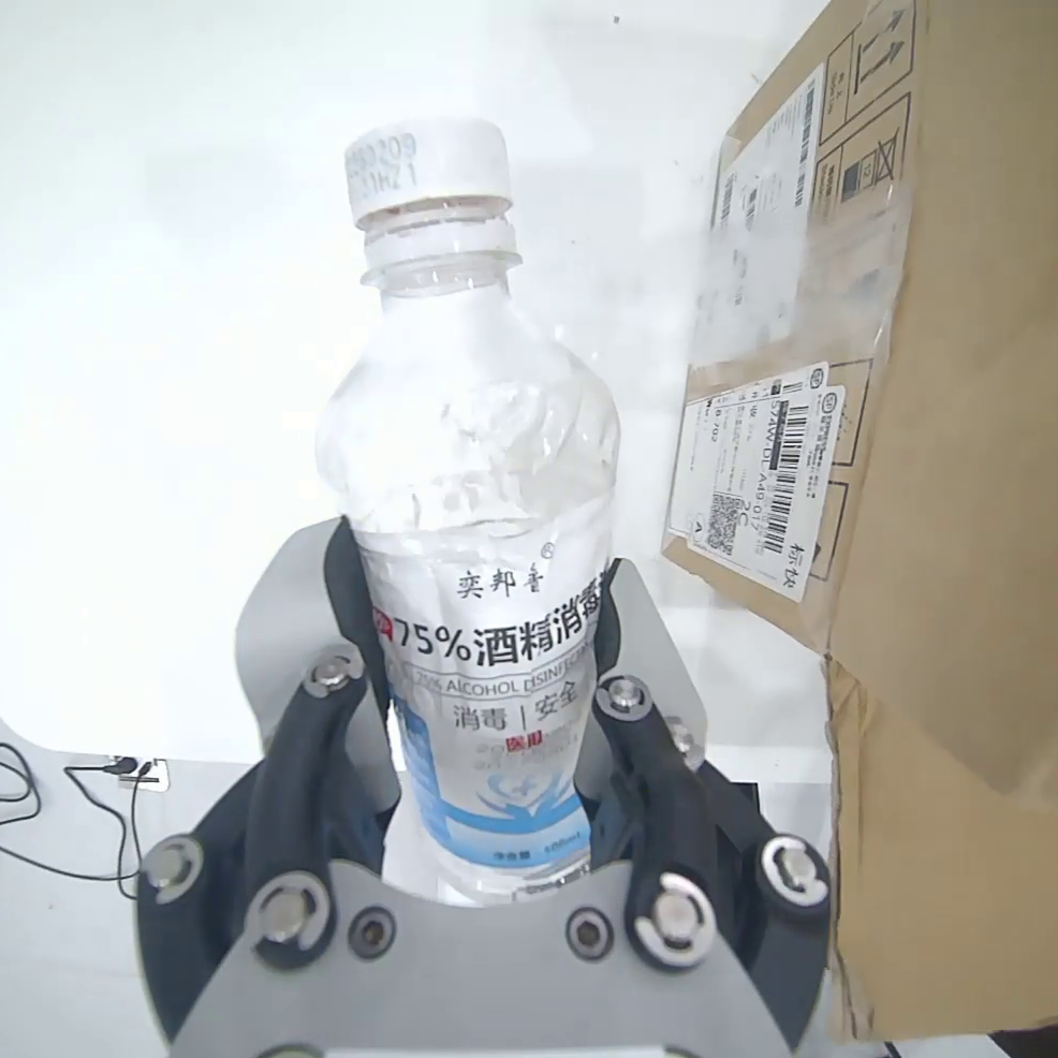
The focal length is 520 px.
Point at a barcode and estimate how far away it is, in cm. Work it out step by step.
Pixel: (793, 435)
Endpoints: (770, 551), (795, 407)
Size in pixels = sqrt((795 - 770)**2 + (551 - 407)**2) = 146 px
Real size ~ 5.4 cm
Distance = focal length * real size / size in pixels = 520 * 5.4 / 146 = 19.2 cm
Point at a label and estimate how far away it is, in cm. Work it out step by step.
Pixel: (755, 478)
Endpoints: (733, 569), (771, 377)
Size in pixels = sqrt((771 - 733)**2 + (569 - 377)**2) = 196 px
Real size ~ 7.9 cm
Distance = focal length * real size / size in pixels = 520 * 7.9 / 196 = 21.0 cm
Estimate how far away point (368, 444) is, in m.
0.095
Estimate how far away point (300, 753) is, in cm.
7.9
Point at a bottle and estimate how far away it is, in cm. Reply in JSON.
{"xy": [469, 442], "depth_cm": 9.3}
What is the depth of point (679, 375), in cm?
30.5
